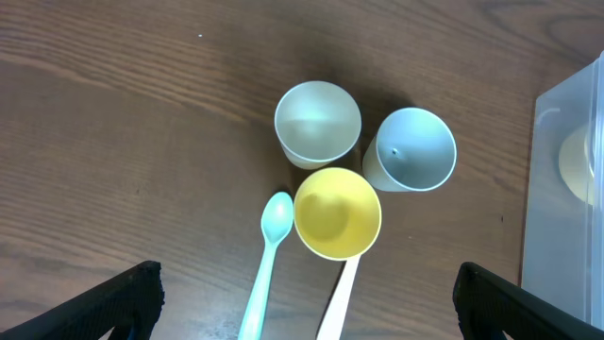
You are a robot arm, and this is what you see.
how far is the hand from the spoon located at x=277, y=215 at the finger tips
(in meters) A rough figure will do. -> 0.23 meters
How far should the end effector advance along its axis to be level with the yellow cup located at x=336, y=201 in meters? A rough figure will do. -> 0.22 meters
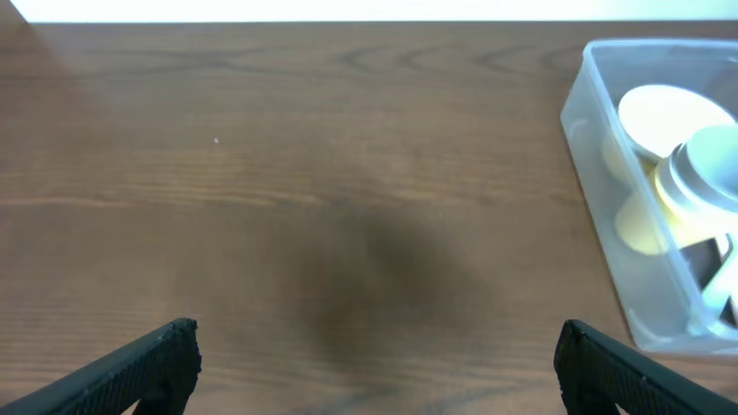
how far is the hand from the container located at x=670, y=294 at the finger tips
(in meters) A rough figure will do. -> 0.29 meters
